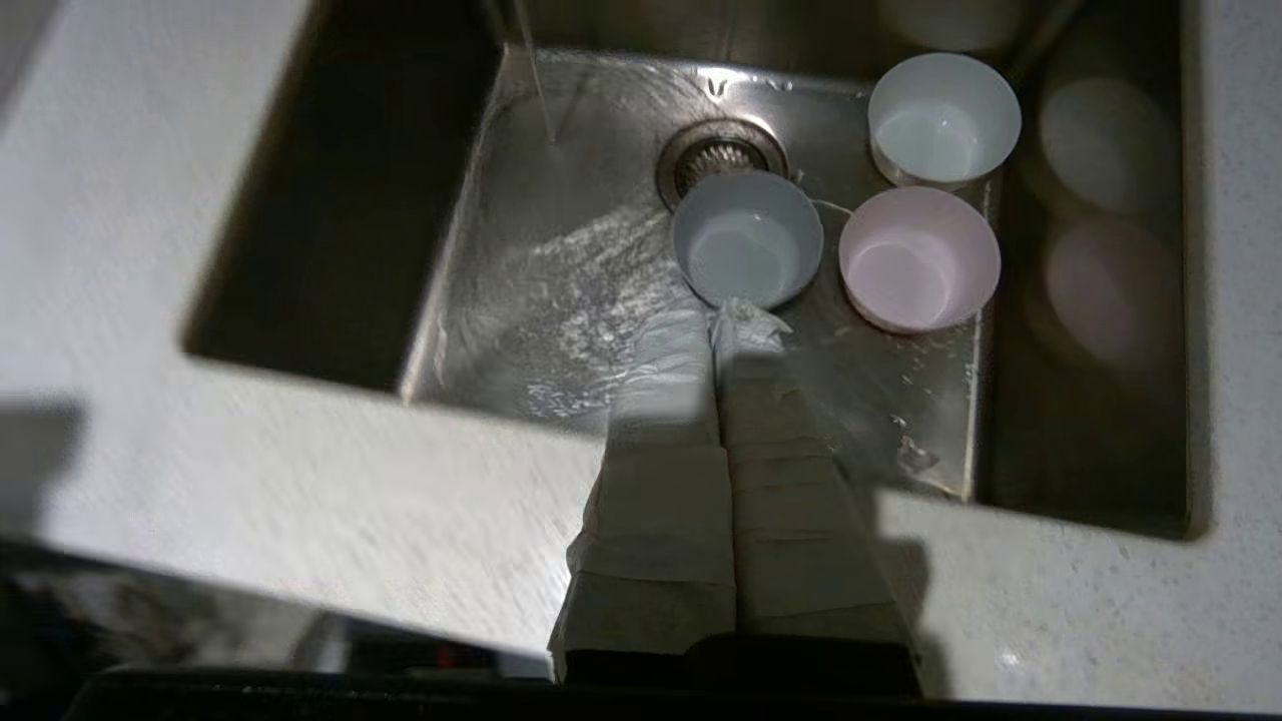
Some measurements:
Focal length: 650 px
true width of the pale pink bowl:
5 inches
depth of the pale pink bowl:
22 inches
